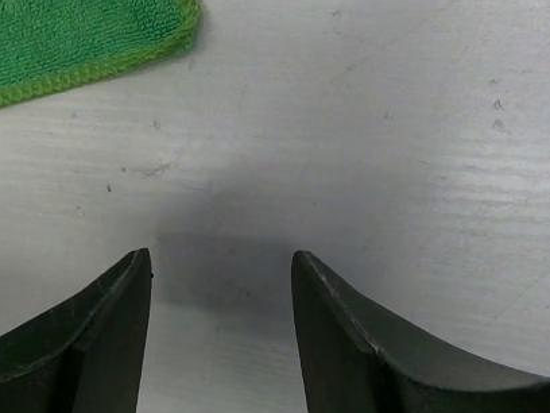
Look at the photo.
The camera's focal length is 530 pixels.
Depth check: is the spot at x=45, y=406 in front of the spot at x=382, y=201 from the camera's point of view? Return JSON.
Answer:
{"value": true}
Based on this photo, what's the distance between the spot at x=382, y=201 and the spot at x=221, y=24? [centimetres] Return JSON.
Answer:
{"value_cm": 6.3}
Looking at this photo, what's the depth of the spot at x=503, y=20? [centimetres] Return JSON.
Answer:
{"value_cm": 12.6}
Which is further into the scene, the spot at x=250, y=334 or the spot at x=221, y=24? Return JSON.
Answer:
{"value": "spot at x=250, y=334"}
